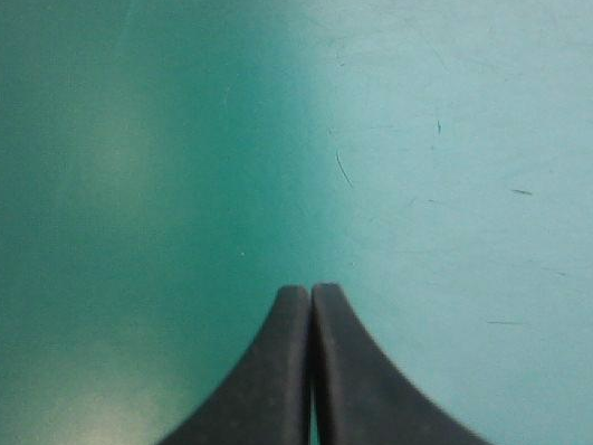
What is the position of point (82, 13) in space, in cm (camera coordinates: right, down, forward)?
(-12.3, -12.0, 31.4)

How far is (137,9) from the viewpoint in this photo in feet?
1.025

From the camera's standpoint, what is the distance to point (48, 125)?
11.41 inches

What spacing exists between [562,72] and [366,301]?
16.1 centimetres

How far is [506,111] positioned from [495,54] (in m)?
0.035

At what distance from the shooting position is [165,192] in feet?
0.893

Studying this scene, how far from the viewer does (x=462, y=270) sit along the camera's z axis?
252 millimetres

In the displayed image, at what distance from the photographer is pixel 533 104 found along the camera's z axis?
0.918ft

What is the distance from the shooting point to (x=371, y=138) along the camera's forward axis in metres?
0.276

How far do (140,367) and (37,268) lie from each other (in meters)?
0.069

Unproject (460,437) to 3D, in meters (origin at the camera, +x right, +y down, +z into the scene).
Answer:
(0.019, 0.025, 0.067)

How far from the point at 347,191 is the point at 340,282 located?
0.045 metres

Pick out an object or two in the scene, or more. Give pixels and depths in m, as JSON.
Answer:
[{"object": "cover", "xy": [488, 107], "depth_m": 0.280}]

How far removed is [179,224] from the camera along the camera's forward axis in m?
0.266

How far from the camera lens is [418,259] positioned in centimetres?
25.4
